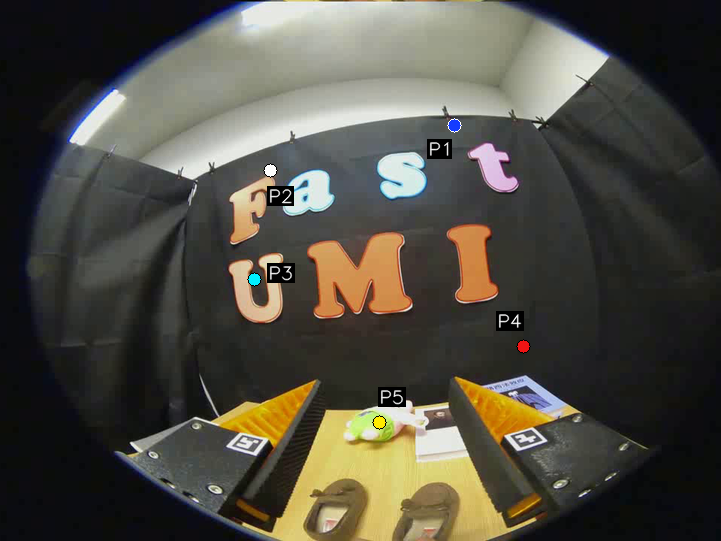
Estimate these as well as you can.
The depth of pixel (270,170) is 1.06 m.
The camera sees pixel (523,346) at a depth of 0.70 m.
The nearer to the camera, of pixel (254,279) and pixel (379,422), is pixel (379,422).
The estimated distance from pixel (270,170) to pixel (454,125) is 0.92 m.
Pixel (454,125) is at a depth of 0.91 m.
